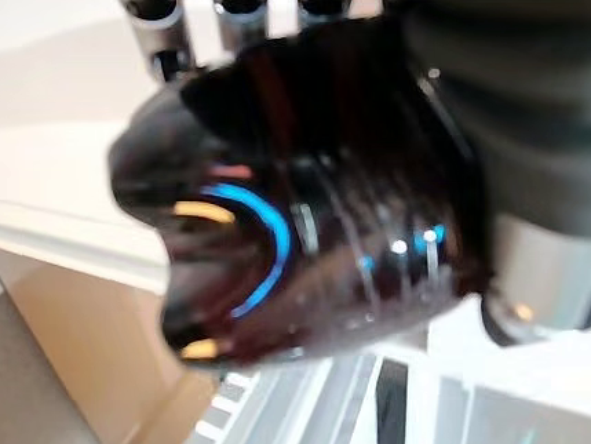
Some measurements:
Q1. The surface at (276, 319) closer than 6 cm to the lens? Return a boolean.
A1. False

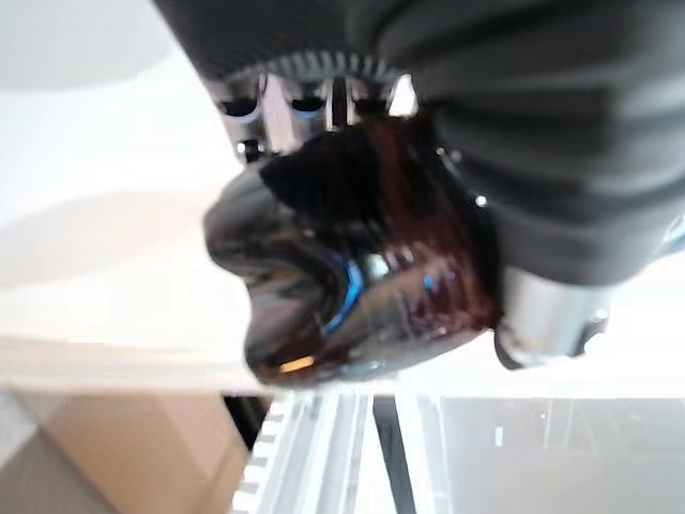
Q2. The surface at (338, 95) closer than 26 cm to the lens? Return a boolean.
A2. True

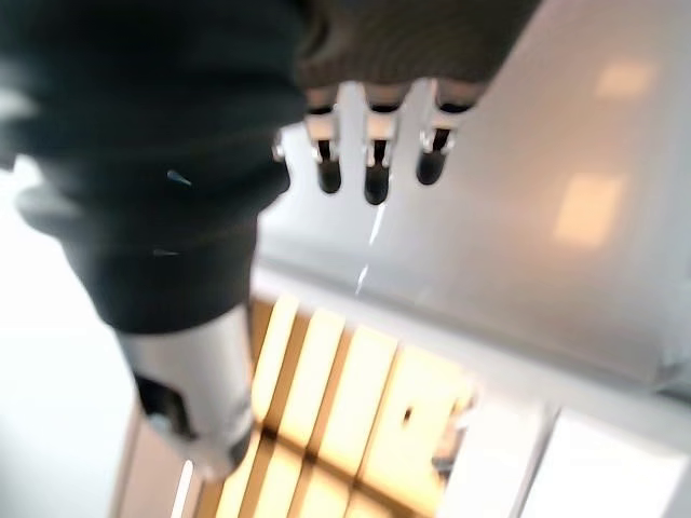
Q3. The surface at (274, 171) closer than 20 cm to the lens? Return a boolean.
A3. True

